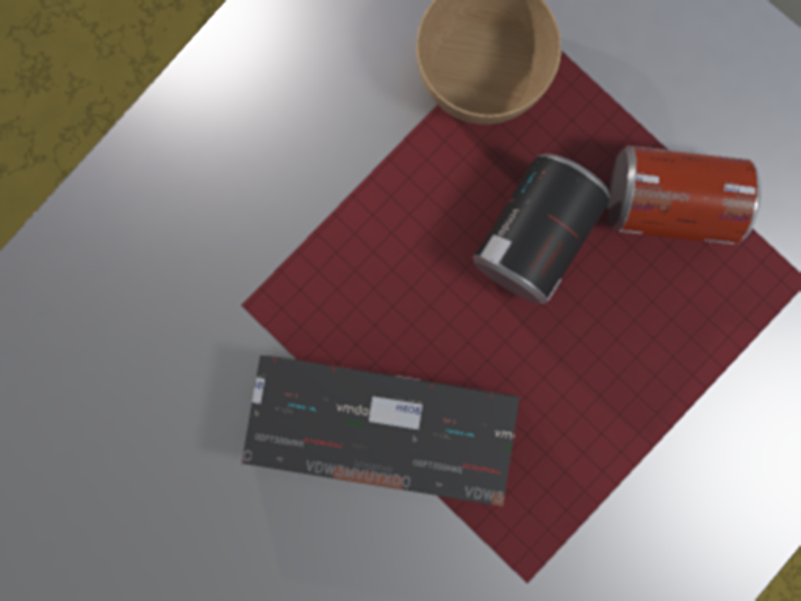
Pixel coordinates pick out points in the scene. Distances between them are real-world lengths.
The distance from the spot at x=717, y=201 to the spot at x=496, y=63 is 232 millimeters.
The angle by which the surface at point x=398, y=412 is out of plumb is 90 deg.
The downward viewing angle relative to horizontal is 86 deg.
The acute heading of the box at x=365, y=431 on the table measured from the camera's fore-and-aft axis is 81 deg.
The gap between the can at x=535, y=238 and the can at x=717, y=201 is 7 millimeters.
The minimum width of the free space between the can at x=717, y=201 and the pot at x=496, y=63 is 84 millimeters.
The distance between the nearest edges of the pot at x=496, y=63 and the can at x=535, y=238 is 39 millimeters.
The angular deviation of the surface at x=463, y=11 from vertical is 19 deg.
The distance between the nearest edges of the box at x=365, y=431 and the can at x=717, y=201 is 166 millimeters.
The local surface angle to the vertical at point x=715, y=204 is 71 deg.
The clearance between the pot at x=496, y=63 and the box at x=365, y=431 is 226 millimeters.
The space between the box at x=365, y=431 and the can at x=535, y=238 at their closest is 81 millimeters.
